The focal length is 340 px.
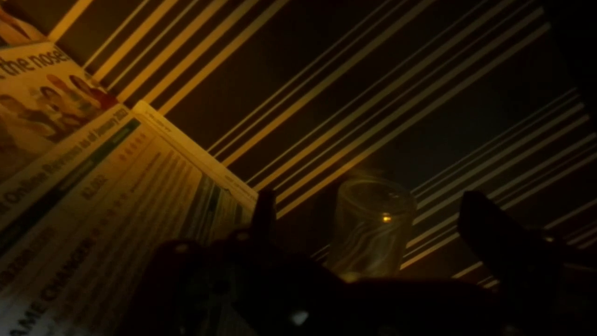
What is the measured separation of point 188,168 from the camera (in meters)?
0.181

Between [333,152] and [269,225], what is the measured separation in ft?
0.259

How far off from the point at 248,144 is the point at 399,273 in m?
0.143

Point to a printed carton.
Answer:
(117,201)

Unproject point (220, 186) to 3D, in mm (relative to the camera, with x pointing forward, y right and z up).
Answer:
(195, -46, -10)

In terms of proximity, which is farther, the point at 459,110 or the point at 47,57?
the point at 459,110

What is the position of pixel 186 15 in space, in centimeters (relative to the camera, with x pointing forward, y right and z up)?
(16.1, -5.4, 7.3)

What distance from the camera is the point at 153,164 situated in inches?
6.25

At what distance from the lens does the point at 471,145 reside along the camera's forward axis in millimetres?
199

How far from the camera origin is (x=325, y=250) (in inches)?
9.15

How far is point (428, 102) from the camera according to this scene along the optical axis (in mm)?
186

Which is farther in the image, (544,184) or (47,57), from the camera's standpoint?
(544,184)

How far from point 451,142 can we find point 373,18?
0.274 feet

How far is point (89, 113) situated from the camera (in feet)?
0.481

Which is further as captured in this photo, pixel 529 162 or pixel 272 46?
pixel 529 162

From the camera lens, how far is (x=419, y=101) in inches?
7.30

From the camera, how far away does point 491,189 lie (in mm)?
214

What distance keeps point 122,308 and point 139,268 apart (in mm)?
17
